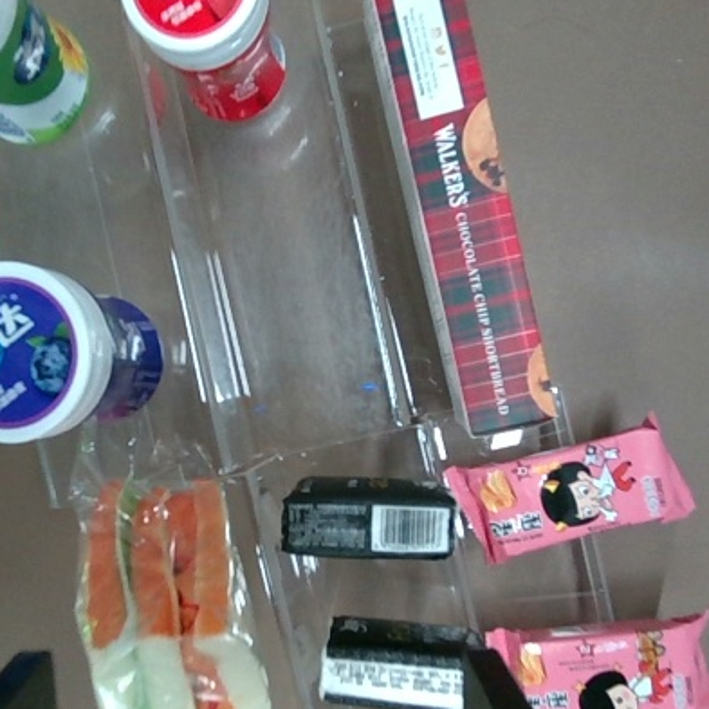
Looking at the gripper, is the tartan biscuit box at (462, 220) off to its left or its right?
The answer is right.
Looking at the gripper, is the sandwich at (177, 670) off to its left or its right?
The answer is left.
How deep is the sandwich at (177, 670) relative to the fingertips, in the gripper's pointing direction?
3.8 centimeters in the pointing direction.
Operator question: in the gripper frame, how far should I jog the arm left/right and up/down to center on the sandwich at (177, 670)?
You'd move 2.8 centimeters left and 2.3 centimeters down.
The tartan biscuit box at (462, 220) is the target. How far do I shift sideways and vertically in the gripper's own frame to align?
You'd move 7.8 centimeters right and 12.1 centimeters up.
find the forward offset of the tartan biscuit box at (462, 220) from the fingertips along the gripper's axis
17.5 centimeters along the approach axis.
